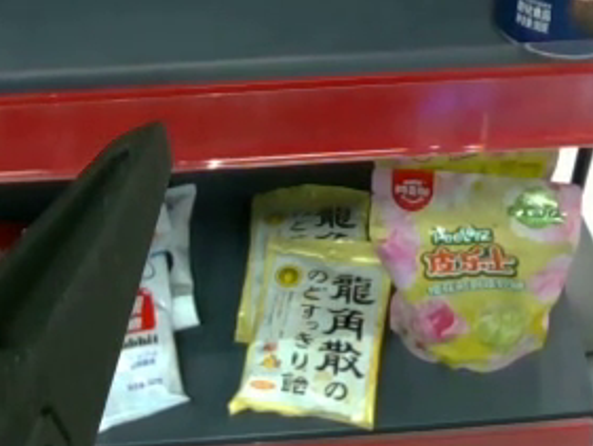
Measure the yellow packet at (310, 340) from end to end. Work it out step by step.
Physical size ≈ 17.6 cm
Edge pixels: (301, 415), (324, 241)
Size in the image = √((324 − 301)² + (415 − 241)²) = 176 px
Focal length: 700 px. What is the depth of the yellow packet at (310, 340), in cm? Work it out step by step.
Distance = focal length × physical size / size in the image = 700 × 17.6 / 176 = 70.0 cm
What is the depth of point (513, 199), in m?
0.555
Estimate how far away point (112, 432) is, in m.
0.627
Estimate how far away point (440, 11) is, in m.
0.334
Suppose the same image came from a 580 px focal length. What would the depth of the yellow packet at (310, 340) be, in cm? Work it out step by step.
Distance = focal length × physical size / size in the image = 580 × 17.6 / 176 = 58.0 cm
